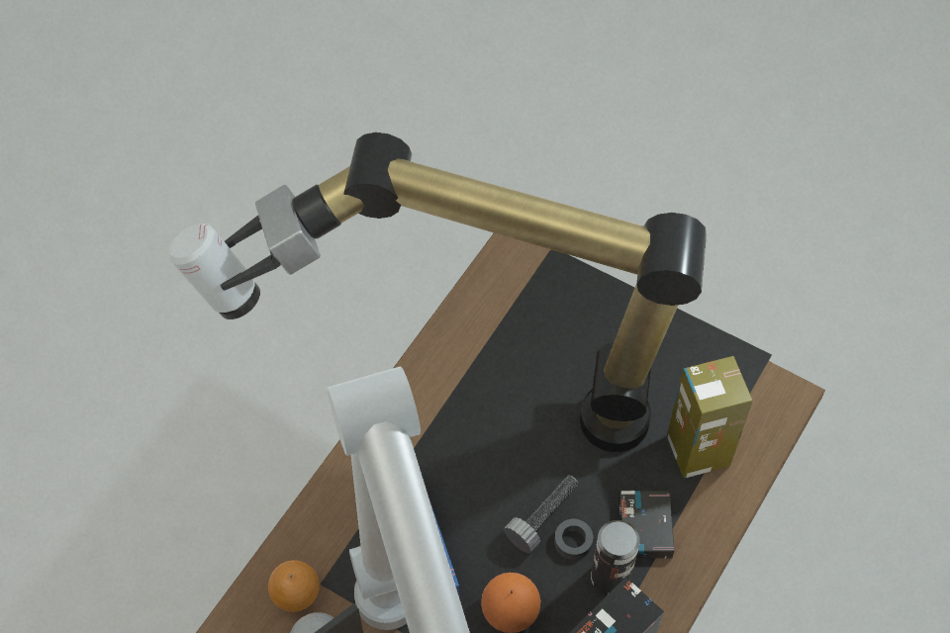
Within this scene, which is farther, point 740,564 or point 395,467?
point 740,564

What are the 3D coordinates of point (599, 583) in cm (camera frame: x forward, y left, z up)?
(194.9, -16.2, -34.7)

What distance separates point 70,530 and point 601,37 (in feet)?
5.623

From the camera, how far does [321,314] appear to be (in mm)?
3255

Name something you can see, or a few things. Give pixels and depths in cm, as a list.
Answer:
- bolt [527,528]: 197.2 cm
- box [709,416]: 190.7 cm

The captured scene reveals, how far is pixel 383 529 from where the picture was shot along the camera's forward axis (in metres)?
1.315

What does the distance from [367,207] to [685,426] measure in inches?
20.16

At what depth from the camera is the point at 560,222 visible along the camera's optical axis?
5.788 feet

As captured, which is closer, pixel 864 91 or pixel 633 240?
pixel 633 240

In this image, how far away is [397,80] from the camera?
359.3 cm

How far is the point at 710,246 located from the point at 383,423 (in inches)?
83.28

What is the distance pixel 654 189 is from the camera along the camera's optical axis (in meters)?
3.428

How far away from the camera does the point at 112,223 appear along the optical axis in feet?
11.083

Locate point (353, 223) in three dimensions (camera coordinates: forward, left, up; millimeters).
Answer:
(3379, 274, 211)

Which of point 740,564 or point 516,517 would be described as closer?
point 516,517

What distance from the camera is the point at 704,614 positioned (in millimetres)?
2905

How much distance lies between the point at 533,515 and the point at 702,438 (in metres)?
0.247

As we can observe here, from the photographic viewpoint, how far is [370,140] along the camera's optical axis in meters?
1.879
